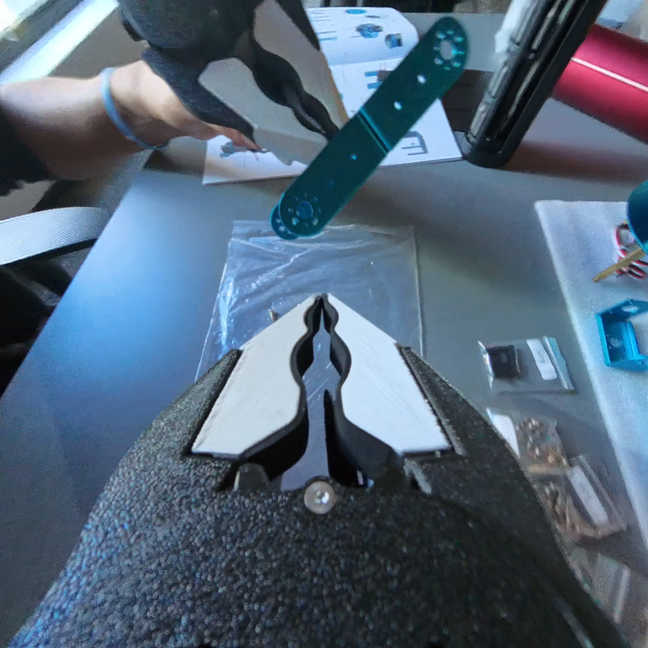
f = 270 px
How far does the camera sit from the bracket at (368, 136)? Report lengths in centimetres.
About 13.3 cm

Say how far the spot at (100, 512) is from the bracket at (368, 136). Report lengths in centimetres.
About 16.6 cm

Checking: how far is the spot at (22, 184) from my camera right now? Report lengths in centimetres.
About 31.2 cm

Tell me the distance from the camera to the spot at (397, 207). Report lengths in centimetres.
About 27.6 cm

How far is the spot at (397, 207) located from the spot at (493, 190)? Report lengths in centimetres.
About 10.2 cm

